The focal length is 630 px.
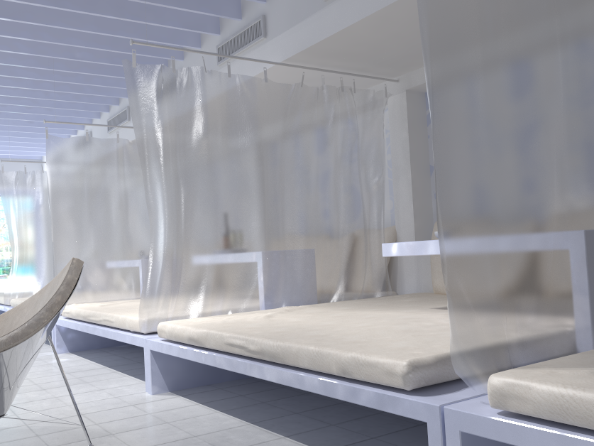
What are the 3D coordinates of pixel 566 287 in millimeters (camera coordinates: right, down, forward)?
(866, 206, 2006)

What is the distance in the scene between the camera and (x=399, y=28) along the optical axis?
144 inches

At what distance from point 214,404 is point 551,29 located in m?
2.25

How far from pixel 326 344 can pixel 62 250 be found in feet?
12.7

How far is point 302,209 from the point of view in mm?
4136

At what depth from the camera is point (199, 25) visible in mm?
4819

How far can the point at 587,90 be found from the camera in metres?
2.12

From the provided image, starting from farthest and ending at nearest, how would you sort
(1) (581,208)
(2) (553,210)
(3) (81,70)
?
1. (3) (81,70)
2. (1) (581,208)
3. (2) (553,210)

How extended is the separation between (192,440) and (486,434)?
1370 millimetres

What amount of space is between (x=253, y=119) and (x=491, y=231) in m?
2.37

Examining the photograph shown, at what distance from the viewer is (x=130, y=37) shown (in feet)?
16.0

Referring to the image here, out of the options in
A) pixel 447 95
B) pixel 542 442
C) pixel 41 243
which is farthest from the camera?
pixel 41 243

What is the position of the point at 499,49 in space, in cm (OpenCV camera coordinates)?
(62, -53, 191)

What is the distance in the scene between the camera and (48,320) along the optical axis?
7.22 feet

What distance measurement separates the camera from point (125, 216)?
227 inches

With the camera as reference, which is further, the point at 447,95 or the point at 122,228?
the point at 122,228

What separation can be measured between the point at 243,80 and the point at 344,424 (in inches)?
88.8

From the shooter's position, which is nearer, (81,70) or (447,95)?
(447,95)

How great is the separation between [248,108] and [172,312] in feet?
4.37

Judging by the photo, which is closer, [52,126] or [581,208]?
[581,208]

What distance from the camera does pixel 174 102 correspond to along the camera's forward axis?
3708 mm

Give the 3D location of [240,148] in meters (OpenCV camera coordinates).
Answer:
(-0.35, -0.46, 3.91)

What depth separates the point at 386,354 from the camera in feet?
6.35
